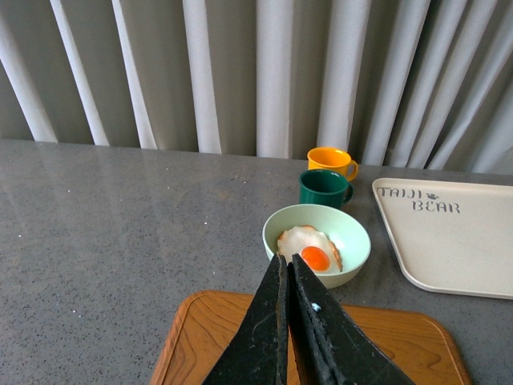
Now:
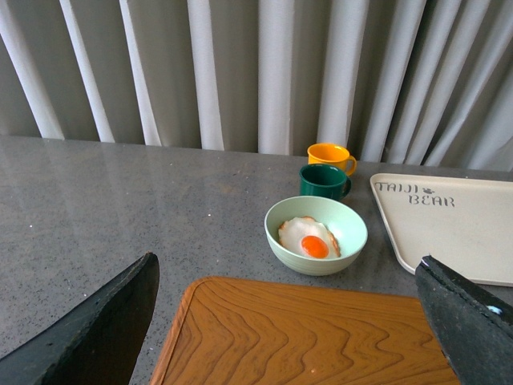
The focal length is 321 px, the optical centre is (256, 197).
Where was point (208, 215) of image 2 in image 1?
[205, 223]
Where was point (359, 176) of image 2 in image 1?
[361, 180]
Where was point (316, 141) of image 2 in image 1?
[316, 144]
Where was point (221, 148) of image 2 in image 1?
[219, 152]
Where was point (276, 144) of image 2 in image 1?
[275, 147]
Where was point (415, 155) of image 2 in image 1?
[418, 158]
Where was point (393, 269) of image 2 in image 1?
[398, 281]
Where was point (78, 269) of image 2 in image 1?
[67, 283]
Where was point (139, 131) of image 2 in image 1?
[134, 133]
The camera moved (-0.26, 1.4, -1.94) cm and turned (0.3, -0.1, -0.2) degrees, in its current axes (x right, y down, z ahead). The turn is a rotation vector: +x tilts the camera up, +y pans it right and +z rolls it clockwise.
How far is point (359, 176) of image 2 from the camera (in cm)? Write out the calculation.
Same point in image 1: (361, 180)
Lens distortion: small
Corrected for the turn = (361, 180) rotated by (-0.3, 0.1, 0.2) degrees = (362, 182)
Disparity in y = 182 - 176 = 6 px, too small to triangulate
Depth by eye ~ 63.6 cm
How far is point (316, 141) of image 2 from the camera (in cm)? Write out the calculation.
Same point in image 1: (316, 144)
Lens distortion: small
Corrected for the turn = (316, 144) rotated by (-0.3, 0.1, 0.2) degrees = (317, 146)
Disparity in y = 146 - 141 = 5 px, too small to triangulate
Depth by eye ~ 73.0 cm
